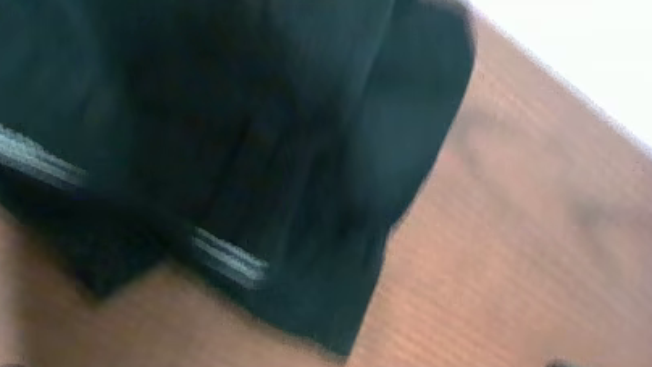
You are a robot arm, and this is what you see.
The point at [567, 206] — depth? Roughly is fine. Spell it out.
thirty-five centimetres

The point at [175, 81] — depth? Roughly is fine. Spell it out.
twenty centimetres

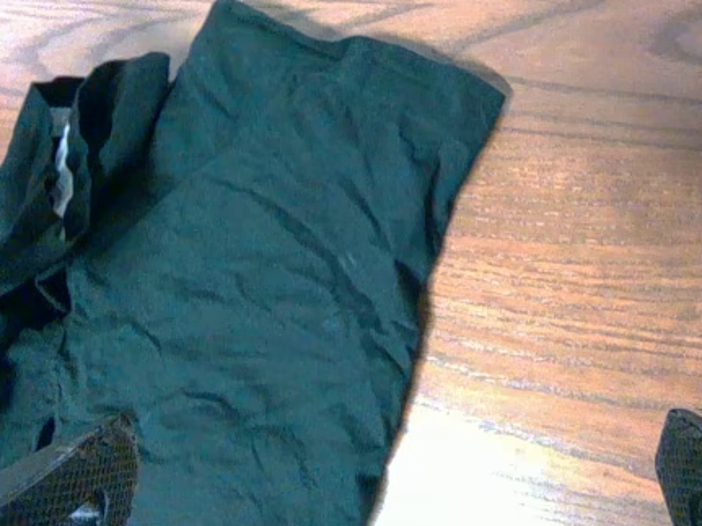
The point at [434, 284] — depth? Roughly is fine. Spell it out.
thirty-two centimetres

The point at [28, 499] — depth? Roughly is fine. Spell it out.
seven centimetres

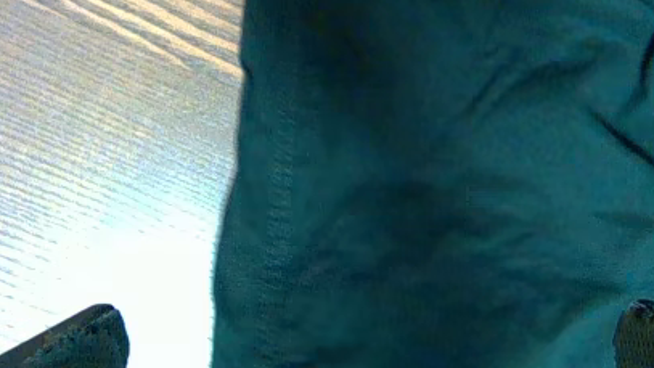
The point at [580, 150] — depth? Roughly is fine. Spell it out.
twenty-eight centimetres

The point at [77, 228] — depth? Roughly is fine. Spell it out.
twenty-eight centimetres

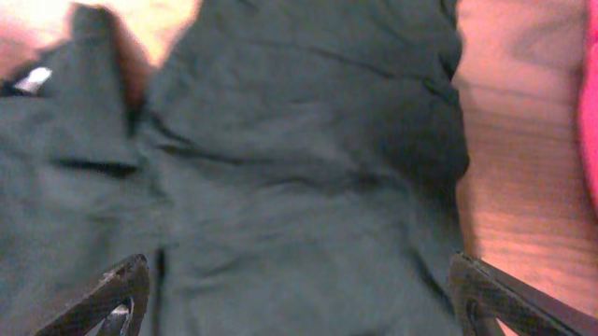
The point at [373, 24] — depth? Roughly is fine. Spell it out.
twenty-six centimetres

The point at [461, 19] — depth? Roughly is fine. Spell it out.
twenty-four centimetres

